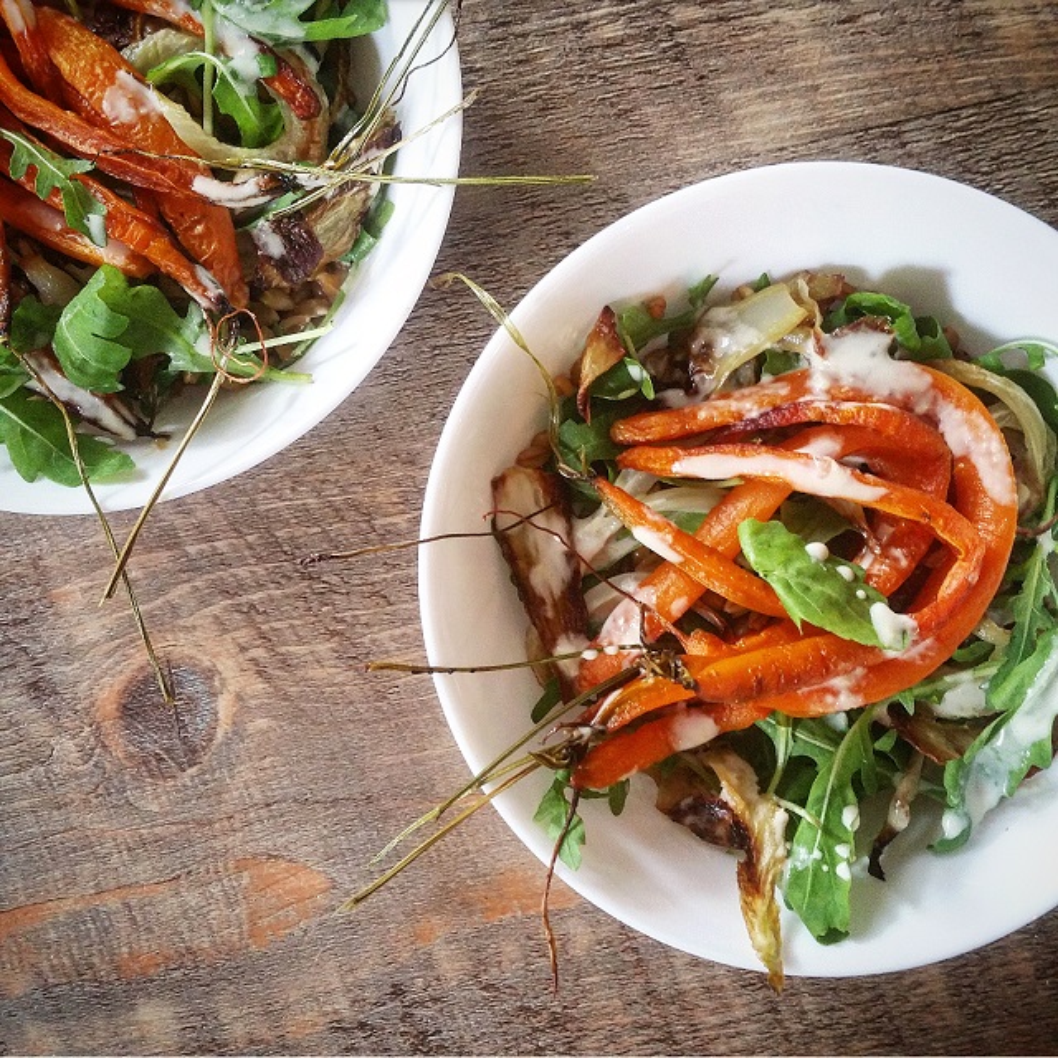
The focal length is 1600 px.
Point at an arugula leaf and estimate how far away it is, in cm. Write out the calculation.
Location: (128, 334)
Edges: (12, 321), (290, 377)
Span in the image = sqrt((290 - 12)**2 + (377 - 321)**2) = 284 px
True span ~ 8.1 cm
Distance = focal length * true span / span in the image = 1600 * 8.1 / 284 = 45.6 cm
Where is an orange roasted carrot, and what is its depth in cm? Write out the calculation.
Location: (152, 134)
Edges: (50, 9), (245, 303)
Span in the image = sqrt((245 - 50)**2 + (303 - 9)**2) = 353 px
True span ~ 10.0 cm
Distance = focal length * true span / span in the image = 1600 * 10.0 / 353 = 45.3 cm
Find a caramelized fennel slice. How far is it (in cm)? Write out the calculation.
Location: (543, 561)
Edges: (518, 467), (571, 688)
Span in the image = sqrt((571 - 518)**2 + (688 - 467)**2) = 227 px
True span ~ 6.6 cm
Distance = focal length * true span / span in the image = 1600 * 6.6 / 227 = 46.5 cm
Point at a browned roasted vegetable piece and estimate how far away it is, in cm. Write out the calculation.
Location: (738, 834)
Edges: (698, 752), (781, 989)
Span in the image = sqrt((781 - 698)**2 + (989 - 752)**2) = 251 px
True span ~ 7.3 cm
Distance = focal length * true span / span in the image = 1600 * 7.3 / 251 = 46.5 cm
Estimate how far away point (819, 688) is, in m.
0.45
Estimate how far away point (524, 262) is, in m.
0.50
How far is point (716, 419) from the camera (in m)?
0.45
